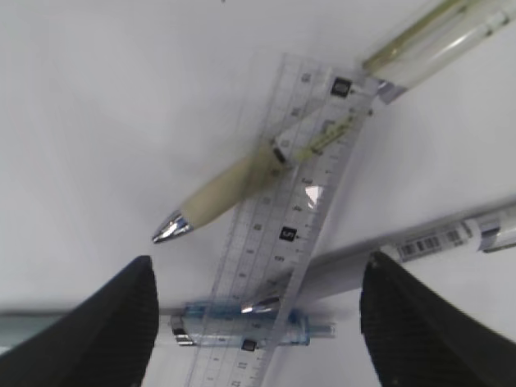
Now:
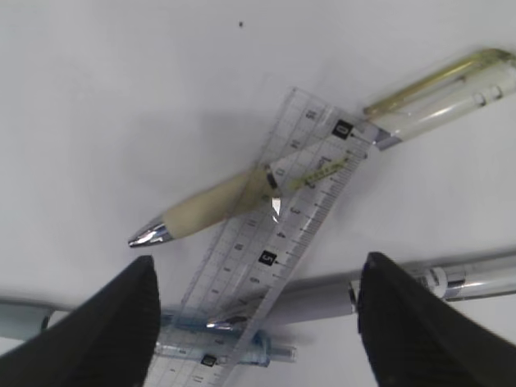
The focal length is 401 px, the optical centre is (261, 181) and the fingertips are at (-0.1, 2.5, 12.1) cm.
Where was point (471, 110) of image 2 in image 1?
[477, 42]
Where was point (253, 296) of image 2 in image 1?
[281, 275]
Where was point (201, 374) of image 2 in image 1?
[244, 360]
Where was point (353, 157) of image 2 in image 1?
[358, 116]
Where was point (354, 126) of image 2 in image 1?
[353, 82]
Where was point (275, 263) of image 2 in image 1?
[296, 238]
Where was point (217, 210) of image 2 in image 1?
[230, 193]
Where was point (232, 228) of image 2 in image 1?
[247, 209]
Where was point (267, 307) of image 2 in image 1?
[296, 285]
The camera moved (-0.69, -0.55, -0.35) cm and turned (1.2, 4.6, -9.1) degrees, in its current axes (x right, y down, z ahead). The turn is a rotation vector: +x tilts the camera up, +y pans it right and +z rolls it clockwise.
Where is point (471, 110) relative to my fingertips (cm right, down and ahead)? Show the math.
Match in image 1: (477, 42)
Lens distortion: small
Without the rotation = (477, 42) rotated by (-1.2, -4.6, 9.1) degrees = (453, 88)
Disparity in y = 88 − 110 = -22 px
Pixels from centre = 88 − 181 = -93 px
Depth = (focal length × move down − pixels from centre × move ahead) / disparity = (401 × (-0.55) − (-93) × (-0.35)) / (-22) = (-220.55 − 32.55) / (-22) = -253.1 / (-22) = 11.5 cm
Right of the camera = (x − centre x) × depth / focal length = (471 − 261) × 11.5 / 401 = 6.0 cm
Down from the camera = (y − centre y) × depth / focal length = (110 − 181) × 11.5 / 401 = -2.0 cm
Offset = (right, down, depth) − fingertips = (6.0, -2.0, 11.5) − (-0.1, 2.5, 12.1) = (6.1, -4.5, -0.6) cm
Between the fingers? no
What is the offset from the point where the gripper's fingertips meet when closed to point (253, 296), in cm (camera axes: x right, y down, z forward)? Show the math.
Match in image 1: (281, 275)
Lens distortion: small
Without the rotation = (281, 275) rotated by (-1.2, -4.6, 9.1) degrees = (233, 283)
Disparity in x = 233 − 253 = -20 px
Pixels from centre = 233 − 261 = -28 px
Depth = (focal length × move right − pixels from centre × move ahead) / disparity = (401 × (-0.69) − (-28) × (-0.35)) / (-20) = (-276.69 − 9.8) / (-20) = -286.49 / (-20) = 14.3 cm
Right of the camera = (x − centre x) × depth / focal length = (253 − 261) × 14.3 / 401 = -0.3 cm
Down from the camera = (y − centre y) × depth / focal length = (296 − 181) × 14.3 / 401 = 4.1 cm
Offset = (right, down, depth) − fingertips = (-0.3, 4.1, 14.3) − (-0.1, 2.5, 12.1) = (-0.2, 1.6, 2.2) cm
Between the fingers? no
